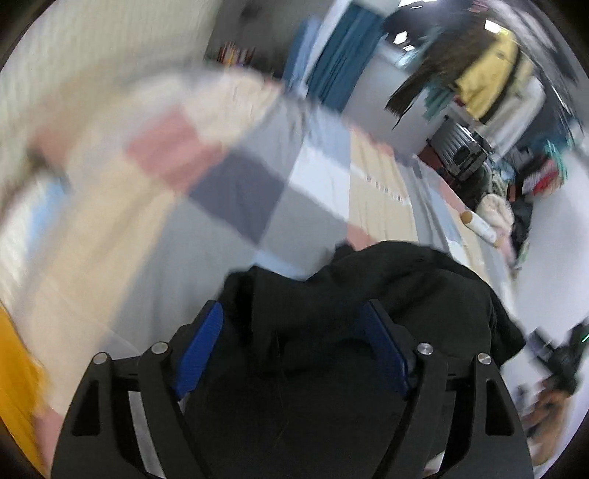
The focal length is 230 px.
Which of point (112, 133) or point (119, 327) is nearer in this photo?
point (119, 327)

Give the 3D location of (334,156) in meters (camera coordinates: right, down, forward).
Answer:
(0.124, -0.247, 0.609)

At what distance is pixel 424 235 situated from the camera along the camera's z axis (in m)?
0.583

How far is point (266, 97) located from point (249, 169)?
38.0 cm

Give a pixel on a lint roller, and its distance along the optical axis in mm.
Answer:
(482,228), 772 mm

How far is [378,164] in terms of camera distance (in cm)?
68.9

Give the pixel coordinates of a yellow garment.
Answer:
[485,70]

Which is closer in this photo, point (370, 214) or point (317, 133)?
point (370, 214)

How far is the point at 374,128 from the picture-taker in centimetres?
199.5

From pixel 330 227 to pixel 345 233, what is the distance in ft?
0.125

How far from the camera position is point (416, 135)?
1.911m

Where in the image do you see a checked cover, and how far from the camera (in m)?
[235, 192], 0.413 m

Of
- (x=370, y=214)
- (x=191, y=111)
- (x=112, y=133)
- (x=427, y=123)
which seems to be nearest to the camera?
(x=112, y=133)

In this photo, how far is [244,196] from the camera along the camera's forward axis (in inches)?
16.39

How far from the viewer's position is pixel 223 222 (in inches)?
14.53

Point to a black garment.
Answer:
[331,294]

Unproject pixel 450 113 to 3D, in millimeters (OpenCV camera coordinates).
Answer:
(1570, -1277, 1555)

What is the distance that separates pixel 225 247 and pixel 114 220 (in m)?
0.191

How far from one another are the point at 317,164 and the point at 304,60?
77.5 cm

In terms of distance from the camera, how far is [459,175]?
1.532 metres

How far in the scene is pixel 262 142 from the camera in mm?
515
